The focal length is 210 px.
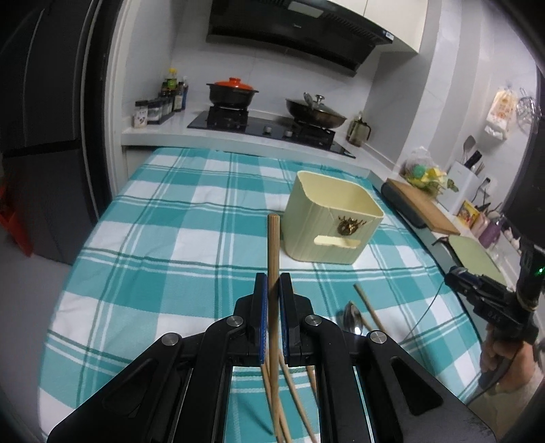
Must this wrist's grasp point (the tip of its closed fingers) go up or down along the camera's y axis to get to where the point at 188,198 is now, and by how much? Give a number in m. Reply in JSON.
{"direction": "up", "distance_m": 0.097}

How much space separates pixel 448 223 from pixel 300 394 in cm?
73.7

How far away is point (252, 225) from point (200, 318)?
222 mm

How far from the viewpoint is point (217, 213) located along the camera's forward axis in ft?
1.424

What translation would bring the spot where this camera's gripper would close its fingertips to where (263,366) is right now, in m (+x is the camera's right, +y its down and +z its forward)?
(-0.009, 0.138, 0.085)

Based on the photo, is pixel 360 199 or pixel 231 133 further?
pixel 231 133

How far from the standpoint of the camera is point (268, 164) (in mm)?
699

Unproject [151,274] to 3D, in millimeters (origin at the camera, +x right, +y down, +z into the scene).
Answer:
(-182, 74, 279)

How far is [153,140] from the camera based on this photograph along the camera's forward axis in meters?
0.616

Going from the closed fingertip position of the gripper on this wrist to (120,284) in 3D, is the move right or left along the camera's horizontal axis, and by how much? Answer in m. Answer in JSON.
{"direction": "left", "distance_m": 0.223}

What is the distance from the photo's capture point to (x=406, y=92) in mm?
778

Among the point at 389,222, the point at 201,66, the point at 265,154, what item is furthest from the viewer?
the point at 201,66

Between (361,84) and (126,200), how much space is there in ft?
4.684

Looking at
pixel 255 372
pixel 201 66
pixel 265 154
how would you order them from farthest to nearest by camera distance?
pixel 201 66
pixel 265 154
pixel 255 372

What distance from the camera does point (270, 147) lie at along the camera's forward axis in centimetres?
71.3

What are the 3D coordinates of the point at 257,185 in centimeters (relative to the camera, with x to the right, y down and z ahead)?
(-3.6, -11.0, 56.5)

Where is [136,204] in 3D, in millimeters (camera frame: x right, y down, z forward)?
(-293, -45, 390)

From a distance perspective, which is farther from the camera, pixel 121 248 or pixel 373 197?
pixel 373 197

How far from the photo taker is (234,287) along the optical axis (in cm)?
30.3

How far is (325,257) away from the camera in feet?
1.248

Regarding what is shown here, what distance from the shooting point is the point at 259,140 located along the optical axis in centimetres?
73.1

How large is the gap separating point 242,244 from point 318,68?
1199 millimetres

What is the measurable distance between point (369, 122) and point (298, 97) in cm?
47.6

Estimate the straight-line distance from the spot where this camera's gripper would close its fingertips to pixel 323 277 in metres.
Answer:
0.255

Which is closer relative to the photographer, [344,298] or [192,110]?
[344,298]

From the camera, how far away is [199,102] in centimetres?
103.2

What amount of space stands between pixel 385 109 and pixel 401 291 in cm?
108.8
